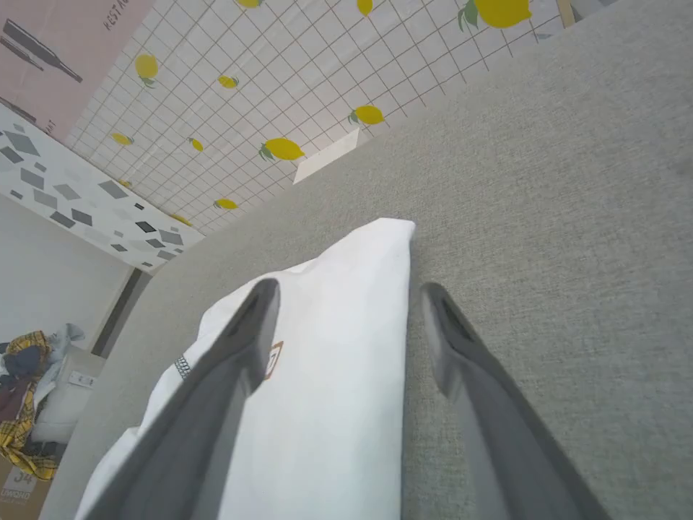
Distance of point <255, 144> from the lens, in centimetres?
Roughly 98.4 centimetres from the viewpoint.
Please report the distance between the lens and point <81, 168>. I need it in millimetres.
Point <81, 168> sits about 1139 millimetres away.
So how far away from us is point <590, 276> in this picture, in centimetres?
Estimated at 13.7 centimetres.
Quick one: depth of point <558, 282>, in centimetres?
That's 14.4 centimetres.
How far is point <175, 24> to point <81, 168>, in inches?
Just about 27.0 inches.
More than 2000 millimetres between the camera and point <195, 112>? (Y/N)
N.
